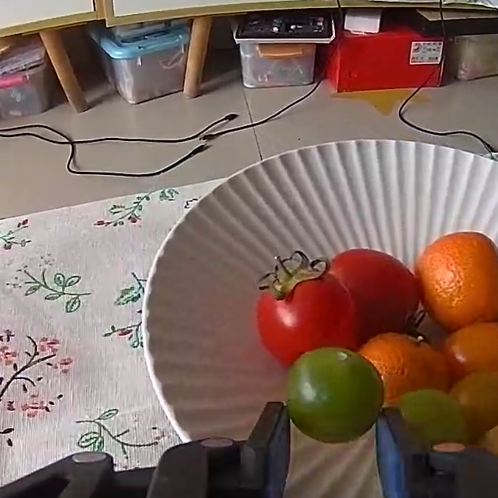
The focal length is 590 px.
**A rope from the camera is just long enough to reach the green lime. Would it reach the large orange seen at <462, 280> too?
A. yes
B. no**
B. no

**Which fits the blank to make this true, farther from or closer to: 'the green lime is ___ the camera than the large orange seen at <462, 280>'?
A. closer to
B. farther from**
A. closer to

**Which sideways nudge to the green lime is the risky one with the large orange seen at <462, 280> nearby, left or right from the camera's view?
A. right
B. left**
A. right

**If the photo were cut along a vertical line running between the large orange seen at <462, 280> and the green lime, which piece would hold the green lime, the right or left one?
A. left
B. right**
A. left

